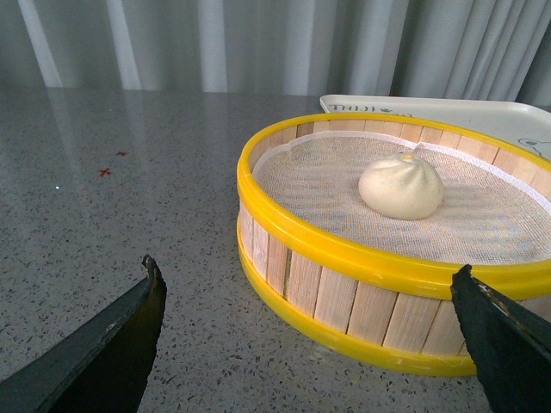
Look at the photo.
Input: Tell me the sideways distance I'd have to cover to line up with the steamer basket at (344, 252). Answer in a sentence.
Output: The left/right displacement of the steamer basket at (344, 252) relative to the tool tip is 22 mm right.
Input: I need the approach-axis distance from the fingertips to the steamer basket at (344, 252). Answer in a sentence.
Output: Looking down the gripper's axis, the fingertips are behind the steamer basket at (344, 252) by 46 mm.
